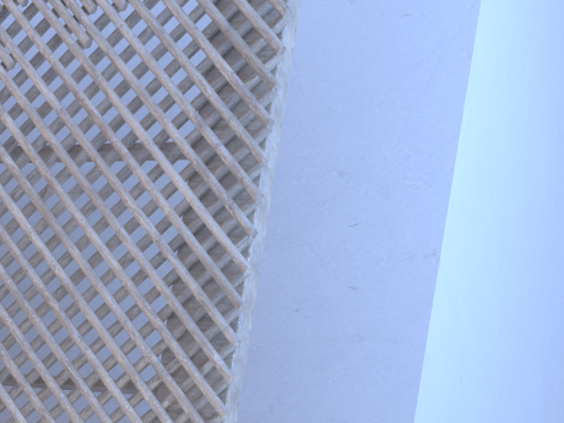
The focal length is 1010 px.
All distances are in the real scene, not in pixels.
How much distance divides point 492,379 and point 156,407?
8.52 feet

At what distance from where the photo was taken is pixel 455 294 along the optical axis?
451 cm

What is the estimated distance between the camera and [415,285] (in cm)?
423

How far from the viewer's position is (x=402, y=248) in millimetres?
4316

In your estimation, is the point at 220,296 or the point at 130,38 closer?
the point at 220,296

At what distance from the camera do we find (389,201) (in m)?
4.42

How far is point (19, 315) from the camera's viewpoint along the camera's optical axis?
4873 millimetres

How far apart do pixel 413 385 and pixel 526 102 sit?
6.59 feet

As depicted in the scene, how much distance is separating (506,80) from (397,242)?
1.16 metres

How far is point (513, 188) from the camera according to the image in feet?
18.0

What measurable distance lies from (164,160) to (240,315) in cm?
55

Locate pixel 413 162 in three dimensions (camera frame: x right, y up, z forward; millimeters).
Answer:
(504, 159, 4446)

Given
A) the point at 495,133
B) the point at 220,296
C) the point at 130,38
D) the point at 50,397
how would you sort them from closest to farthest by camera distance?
the point at 220,296 < the point at 130,38 < the point at 50,397 < the point at 495,133

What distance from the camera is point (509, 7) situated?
5.11 metres

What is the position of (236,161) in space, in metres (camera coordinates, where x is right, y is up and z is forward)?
(-0.15, 0.14, 3.50)

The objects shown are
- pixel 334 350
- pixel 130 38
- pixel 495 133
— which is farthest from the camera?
pixel 495 133

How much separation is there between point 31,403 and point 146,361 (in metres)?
0.43

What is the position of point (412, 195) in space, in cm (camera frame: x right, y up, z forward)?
(50, 4, 439)

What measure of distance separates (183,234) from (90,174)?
45 cm

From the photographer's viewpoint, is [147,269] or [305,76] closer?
[147,269]

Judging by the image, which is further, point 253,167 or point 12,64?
point 12,64

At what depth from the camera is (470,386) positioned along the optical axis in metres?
4.90

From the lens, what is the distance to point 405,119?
4.54 meters
